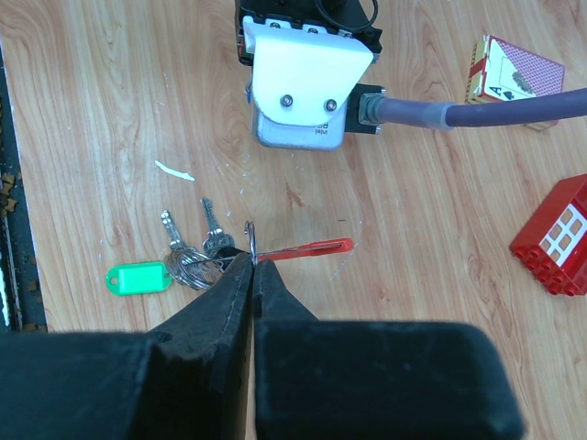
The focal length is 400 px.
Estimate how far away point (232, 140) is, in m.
0.330
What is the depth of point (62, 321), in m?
0.284
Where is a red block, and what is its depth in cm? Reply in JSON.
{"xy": [564, 245], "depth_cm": 38.4}
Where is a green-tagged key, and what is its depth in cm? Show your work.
Position in the image: (143, 277)
Edges: (106, 281), (170, 275)
Size in the image = √((170 - 106)² + (281 - 275)²) = 64 px
Real size ≈ 4.7 cm
Depth = focal length · real size / size in the image = 400 · 4.7 / 64 = 29.4 cm
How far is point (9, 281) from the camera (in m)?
0.285
